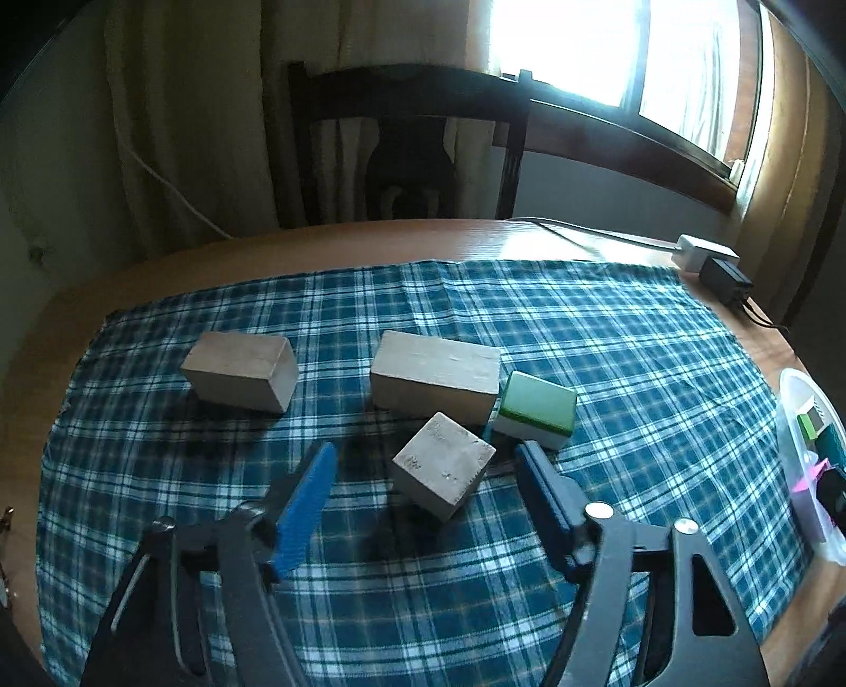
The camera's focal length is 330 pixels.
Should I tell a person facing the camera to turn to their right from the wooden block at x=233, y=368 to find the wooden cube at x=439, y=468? no
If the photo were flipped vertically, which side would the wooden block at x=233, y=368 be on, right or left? left
